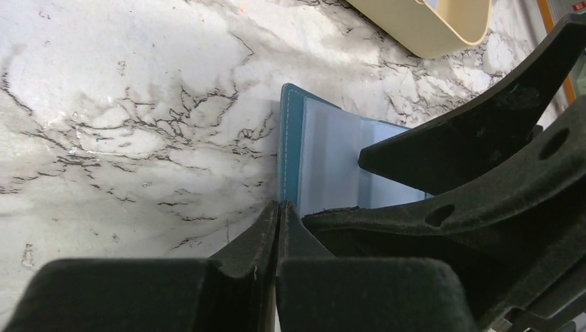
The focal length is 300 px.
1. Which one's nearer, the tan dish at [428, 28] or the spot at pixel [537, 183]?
spot at pixel [537, 183]
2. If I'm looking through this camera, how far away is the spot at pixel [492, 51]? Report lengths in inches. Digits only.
13.3
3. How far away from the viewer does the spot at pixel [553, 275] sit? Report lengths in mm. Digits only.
68
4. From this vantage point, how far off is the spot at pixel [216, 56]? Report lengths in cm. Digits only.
16.0
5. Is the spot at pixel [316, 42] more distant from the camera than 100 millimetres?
yes
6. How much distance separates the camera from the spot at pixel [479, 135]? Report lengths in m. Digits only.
0.147
